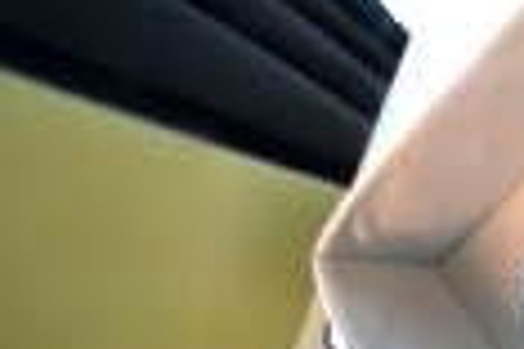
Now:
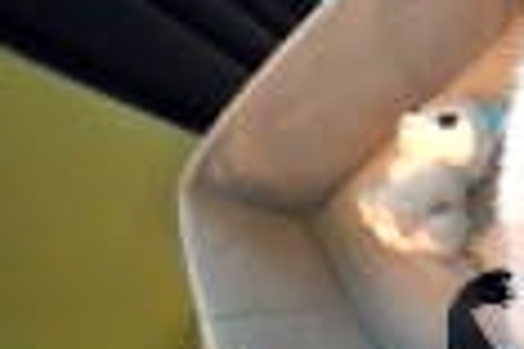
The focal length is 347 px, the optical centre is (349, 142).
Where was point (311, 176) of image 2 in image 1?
[447, 212]
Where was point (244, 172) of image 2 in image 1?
[388, 226]
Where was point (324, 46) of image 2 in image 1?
[488, 60]
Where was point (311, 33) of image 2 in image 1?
[477, 44]
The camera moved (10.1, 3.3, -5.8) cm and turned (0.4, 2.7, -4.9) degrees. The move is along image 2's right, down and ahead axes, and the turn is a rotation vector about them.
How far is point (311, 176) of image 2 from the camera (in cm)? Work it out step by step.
Match in image 1: (447, 212)
Lens distortion: small
Corrected for the turn = (447, 212) rotated by (-0.4, -2.7, 4.9) degrees = (423, 221)
Disparity in x = 423 - 311 = 112 px
Pixels from centre = 423 - 349 = 74 px
Depth = (focal length * move right - pixels from centre * move ahead) / disparity = (347 * 10.1 - 74 * (-5.8)) / 112 = (3504.7 - (-429.2)) / 112 = 3933.9 / 112 = 35.1 cm
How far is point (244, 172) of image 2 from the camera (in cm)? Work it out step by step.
Match in image 1: (388, 226)
Lens distortion: small
Corrected for the turn = (388, 226) rotated by (-0.4, -2.7, 4.9) degrees = (364, 231)
Disparity in x = 364 - 244 = 120 px
Pixels from centre = 364 - 349 = 15 px
Depth = (focal length * move right - pixels from centre * move ahead) / disparity = (347 * 10.1 - 15 * (-5.8)) / 120 = (3504.7 - (-87)) / 120 = 3591.7 / 120 = 29.9 cm
